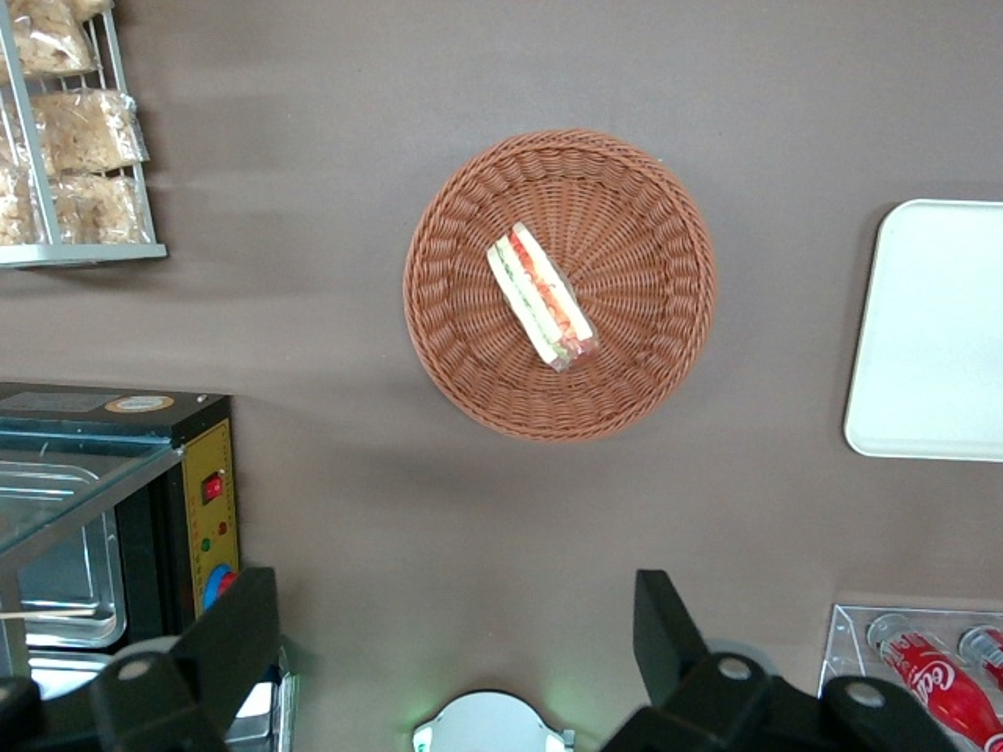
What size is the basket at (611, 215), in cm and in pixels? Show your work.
Physical span ≈ 29.2 cm
Opposite edges: (560, 130), (560, 441)
Span in pixels = 441 − 130 = 311 px
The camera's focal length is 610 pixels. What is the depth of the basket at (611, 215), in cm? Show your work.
Distance from the camera = focal length × physical span / span in pixels = 610 × 29.2 / 311 = 57.3 cm
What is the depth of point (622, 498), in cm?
68.3
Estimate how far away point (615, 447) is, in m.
0.669
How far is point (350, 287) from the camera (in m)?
0.637
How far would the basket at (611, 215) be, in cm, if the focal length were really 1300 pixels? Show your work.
Distance from the camera = focal length × physical span / span in pixels = 1300 × 29.2 / 311 = 122.1 cm
